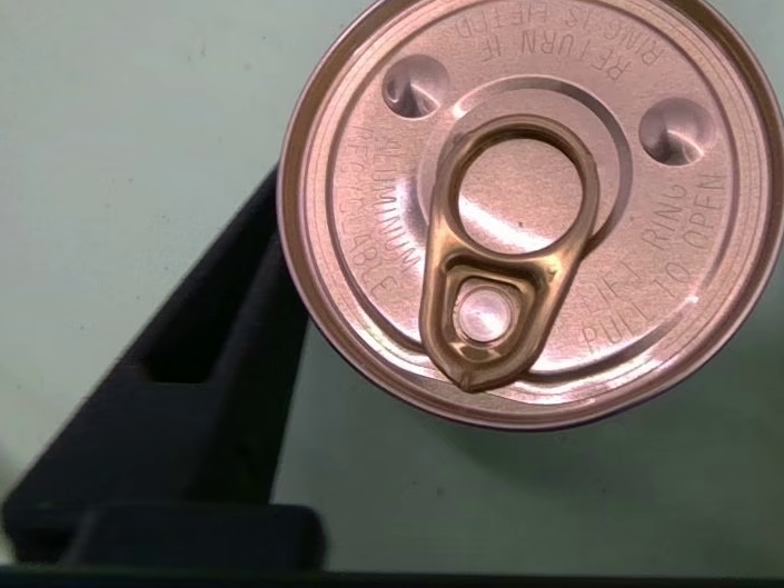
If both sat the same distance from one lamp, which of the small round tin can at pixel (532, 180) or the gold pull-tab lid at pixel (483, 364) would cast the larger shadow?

the small round tin can

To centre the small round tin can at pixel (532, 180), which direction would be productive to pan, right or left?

right

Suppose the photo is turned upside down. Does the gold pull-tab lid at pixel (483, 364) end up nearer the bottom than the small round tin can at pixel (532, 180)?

no

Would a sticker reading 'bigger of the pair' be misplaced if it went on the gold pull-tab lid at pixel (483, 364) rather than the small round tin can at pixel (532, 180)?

yes

